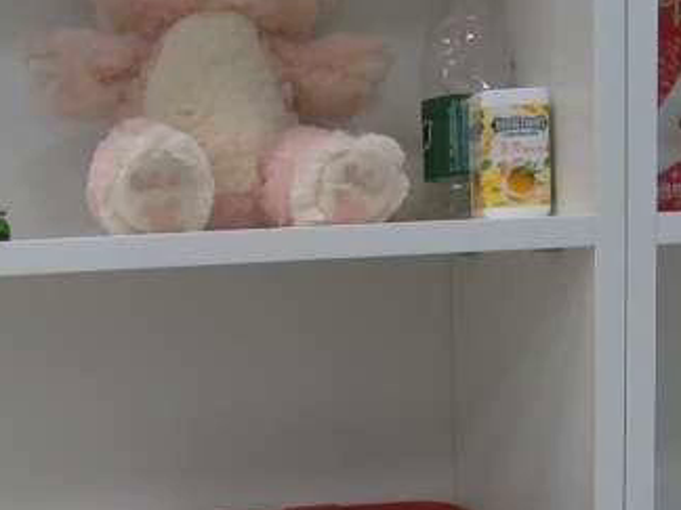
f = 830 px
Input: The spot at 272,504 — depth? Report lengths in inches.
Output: 27 in
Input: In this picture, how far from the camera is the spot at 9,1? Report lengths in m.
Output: 0.65 m
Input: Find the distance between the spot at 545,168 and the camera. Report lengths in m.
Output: 0.54 m
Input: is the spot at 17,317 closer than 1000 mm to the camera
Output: yes
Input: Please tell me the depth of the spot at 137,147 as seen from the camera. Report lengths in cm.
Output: 46 cm
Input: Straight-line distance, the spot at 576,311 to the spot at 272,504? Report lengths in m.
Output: 0.32 m
